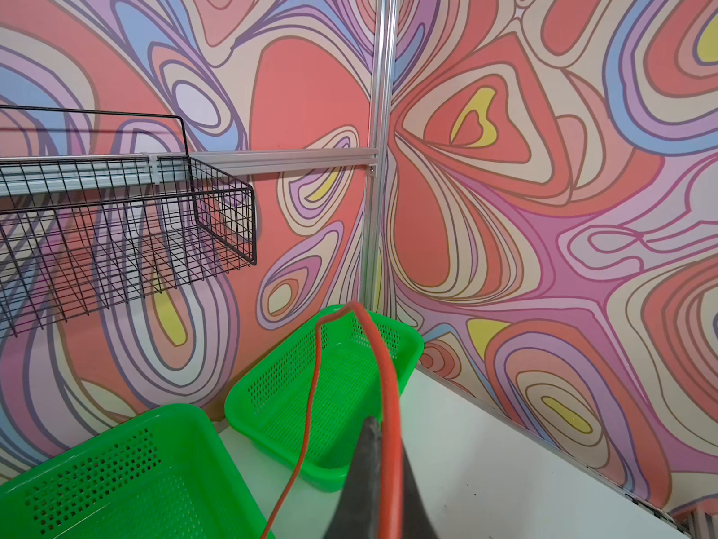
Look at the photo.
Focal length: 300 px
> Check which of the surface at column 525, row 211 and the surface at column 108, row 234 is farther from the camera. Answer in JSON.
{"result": "surface at column 525, row 211"}
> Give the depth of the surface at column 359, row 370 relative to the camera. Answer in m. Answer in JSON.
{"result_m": 0.722}
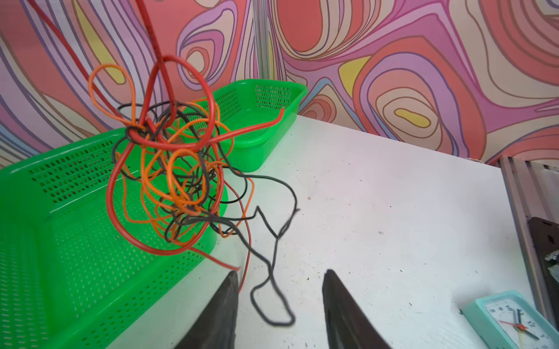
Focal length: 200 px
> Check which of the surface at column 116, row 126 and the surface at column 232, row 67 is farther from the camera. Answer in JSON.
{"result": "surface at column 232, row 67"}
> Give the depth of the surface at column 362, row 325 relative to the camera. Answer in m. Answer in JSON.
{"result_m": 0.063}
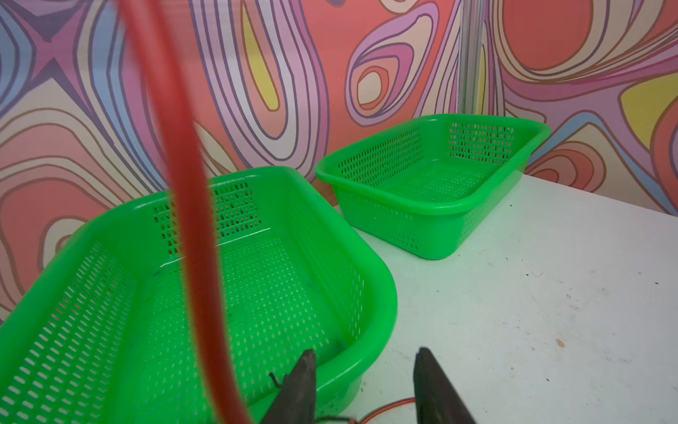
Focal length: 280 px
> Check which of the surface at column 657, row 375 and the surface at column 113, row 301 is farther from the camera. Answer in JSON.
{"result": "surface at column 113, row 301"}
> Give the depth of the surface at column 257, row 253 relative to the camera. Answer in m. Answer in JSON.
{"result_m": 0.431}
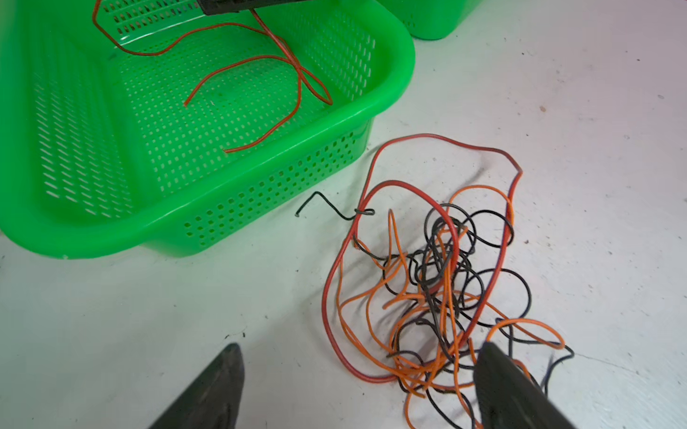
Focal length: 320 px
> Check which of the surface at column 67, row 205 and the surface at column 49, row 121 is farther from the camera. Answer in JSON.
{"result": "surface at column 49, row 121"}
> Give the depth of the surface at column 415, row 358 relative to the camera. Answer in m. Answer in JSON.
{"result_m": 0.213}
